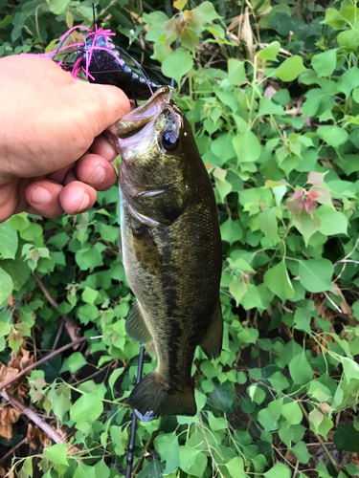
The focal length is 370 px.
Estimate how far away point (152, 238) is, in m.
0.238
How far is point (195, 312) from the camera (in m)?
0.248
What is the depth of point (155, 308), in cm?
25.1
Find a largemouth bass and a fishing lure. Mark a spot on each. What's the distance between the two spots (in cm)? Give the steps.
Largemouth bass: at (167, 250), depth ≈ 23.5 cm
Fishing lure: at (102, 62), depth ≈ 21.7 cm
Offset across the image ≈ 11.6 cm
Depth offset = 23.5 - 21.7 = 1.8 cm
Distance = sqrt(offset across the image^2 + depth offset^2) = sqrt(11.6^2 + 1.8^2) = 11.7 cm
